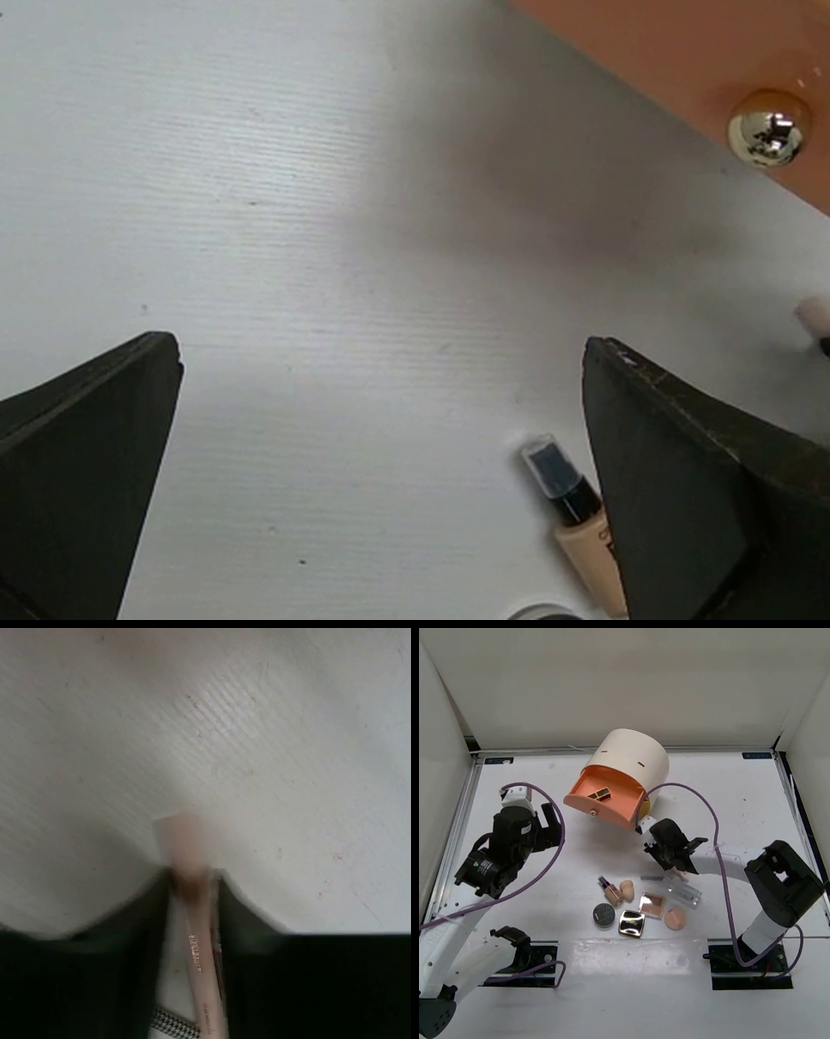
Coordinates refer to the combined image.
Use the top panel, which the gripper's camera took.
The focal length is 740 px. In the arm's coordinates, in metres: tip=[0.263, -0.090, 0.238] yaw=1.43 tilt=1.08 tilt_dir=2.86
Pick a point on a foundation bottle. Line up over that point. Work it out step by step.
Foundation bottle: pixel (583, 534)
Going straight down, the gripper lands at: (279, 381)
Error right in the picture ~ 0.146 m
Error up in the picture ~ -0.074 m
Picture right, in the arm's axes = (cos(yaw), sin(yaw)) = (cos(1.43), sin(1.43)) = (0.140, 0.990)
Picture up, in the arm's axes = (-sin(yaw), cos(yaw)) = (-0.990, 0.140)
Move = error right * picture right + error up * picture up = 0.146 * (0.140, 0.990) + (-0.074) * (-0.990, 0.140) = (0.094, 0.134) m
Target = tip + move = (0.263, -0.090) + (0.094, 0.134) = (0.357, 0.044) m
Length of the move = sqrt(0.094**2 + 0.134**2) = 0.164 m
Already lined up (within 0.02 m)? 0.164 >= 0.02, so no
